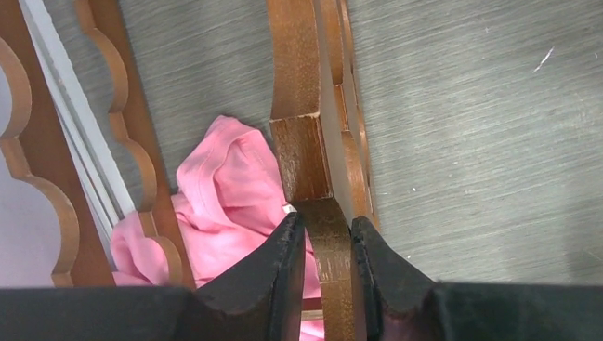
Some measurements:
how much further back is pixel column 146, row 255 compared to pixel column 313, row 235
A rough figure will do. Answer: The gap is 29 cm.
Is pixel column 56, row 135 less than 18 cm from the camera? True or false? Answer: False.
For this image, determine the depth of pixel column 211, row 29. A rough figure will do. Answer: Its depth is about 38 cm.
